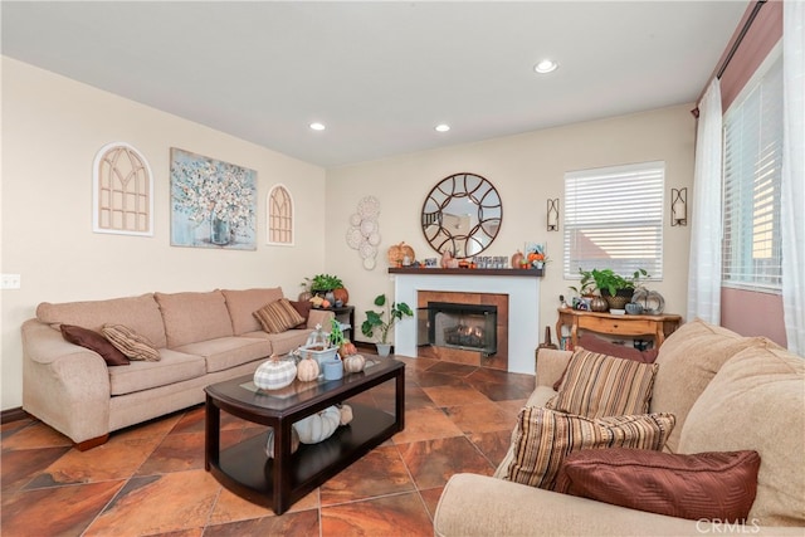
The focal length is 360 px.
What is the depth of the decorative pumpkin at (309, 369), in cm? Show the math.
Edge pixels: (308, 356), (308, 382)
True size: about 15.7 cm
Size in the image = 382 - 356 = 26 px
Depth = focal length * true size / size in the image = 360 * 15.7 / 26 = 217.4 cm
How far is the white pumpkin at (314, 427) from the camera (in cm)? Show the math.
Edge pixels: (295, 434), (341, 414)
True size: about 30.2 cm
Size in the image = sqrt((341 - 295)^2 + (434 - 414)^2) = 50 px
Depth = focal length * true size / size in the image = 360 * 30.2 / 50 = 217.4 cm
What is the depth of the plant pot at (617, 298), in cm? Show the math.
Edge pixels: (599, 293), (633, 293)
True size: about 31.4 cm
Size in the image = 633 - 599 = 34 px
Depth = focal length * true size / size in the image = 360 * 31.4 / 34 = 332.5 cm
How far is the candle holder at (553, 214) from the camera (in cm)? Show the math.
Edge pixels: (553, 198), (552, 231)
True size: about 36.4 cm
Size in the image = sqrt((553 - 552)^2 + (231 - 198)^2) = 33 px
Depth = focal length * true size / size in the image = 360 * 36.4 / 33 = 397.1 cm
